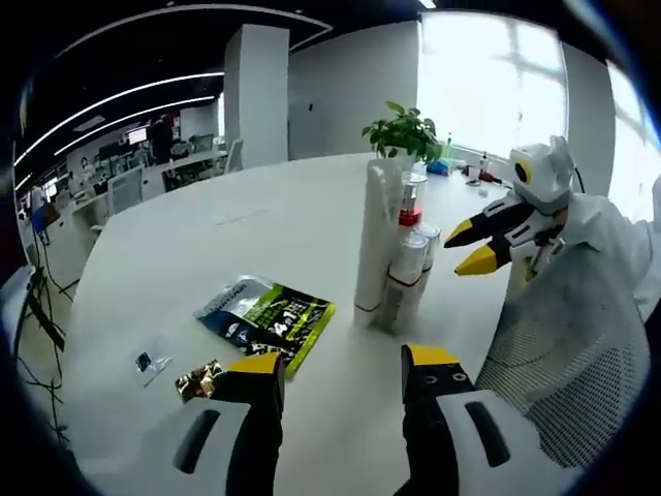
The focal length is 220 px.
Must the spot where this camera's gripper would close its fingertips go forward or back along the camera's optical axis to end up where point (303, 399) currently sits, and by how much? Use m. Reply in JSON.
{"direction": "forward", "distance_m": 0.047}

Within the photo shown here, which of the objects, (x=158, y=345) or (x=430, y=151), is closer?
(x=158, y=345)

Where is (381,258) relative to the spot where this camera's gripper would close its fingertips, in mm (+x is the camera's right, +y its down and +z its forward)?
(45, -41, 72)

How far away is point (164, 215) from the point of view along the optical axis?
0.547 m

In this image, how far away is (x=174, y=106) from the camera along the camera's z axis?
10.260 ft

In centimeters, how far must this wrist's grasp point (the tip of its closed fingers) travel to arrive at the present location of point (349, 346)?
12.0

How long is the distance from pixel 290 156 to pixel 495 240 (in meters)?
3.985

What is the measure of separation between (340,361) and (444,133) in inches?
101.57

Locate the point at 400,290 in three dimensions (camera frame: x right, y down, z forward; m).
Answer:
(0.063, 0.041, 0.202)

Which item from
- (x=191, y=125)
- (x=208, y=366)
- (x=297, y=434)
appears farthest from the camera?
(x=191, y=125)

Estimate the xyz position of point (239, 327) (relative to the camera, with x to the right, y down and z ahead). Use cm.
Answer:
(-11.8, 9.7, 23.9)

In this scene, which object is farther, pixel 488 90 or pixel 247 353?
pixel 488 90

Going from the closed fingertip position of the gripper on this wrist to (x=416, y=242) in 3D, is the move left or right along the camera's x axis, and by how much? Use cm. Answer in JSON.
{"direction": "right", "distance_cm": 7.5}

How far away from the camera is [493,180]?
110.5 centimetres

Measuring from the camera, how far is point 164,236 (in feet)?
1.418

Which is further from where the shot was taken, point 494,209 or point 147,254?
point 147,254

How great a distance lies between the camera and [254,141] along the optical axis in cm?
252.1

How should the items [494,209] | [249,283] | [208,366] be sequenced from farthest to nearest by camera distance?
[249,283] → [494,209] → [208,366]

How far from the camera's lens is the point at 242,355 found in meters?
0.208

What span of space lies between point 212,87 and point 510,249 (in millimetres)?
5924

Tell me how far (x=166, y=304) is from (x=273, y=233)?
0.257 m

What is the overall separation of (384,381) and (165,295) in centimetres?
34.0

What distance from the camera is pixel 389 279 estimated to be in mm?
206

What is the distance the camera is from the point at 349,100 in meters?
2.538

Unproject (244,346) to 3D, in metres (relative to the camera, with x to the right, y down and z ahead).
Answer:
(-0.103, 0.111, 0.215)

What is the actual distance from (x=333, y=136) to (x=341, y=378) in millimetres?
3304

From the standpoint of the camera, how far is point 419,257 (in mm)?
187
